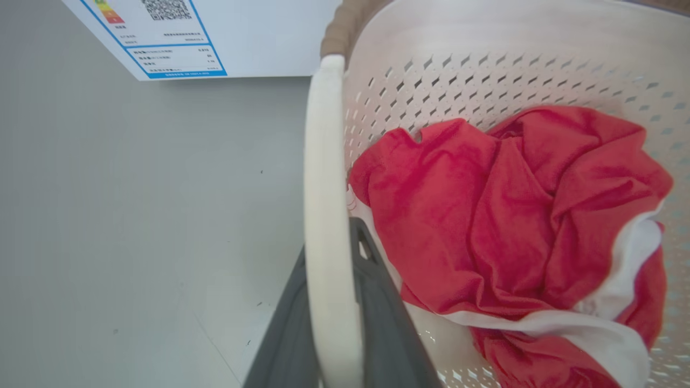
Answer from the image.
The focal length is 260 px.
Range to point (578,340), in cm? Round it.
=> Roughly 14 centimetres.
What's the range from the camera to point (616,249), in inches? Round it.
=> Roughly 5 inches from the viewpoint.
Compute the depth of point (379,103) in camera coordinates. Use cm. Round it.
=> Its depth is about 17 centimetres.
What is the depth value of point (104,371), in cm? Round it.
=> The camera is 19 centimetres from point (104,371).
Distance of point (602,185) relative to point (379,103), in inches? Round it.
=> approx 6 inches
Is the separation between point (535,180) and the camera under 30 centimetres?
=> Yep.
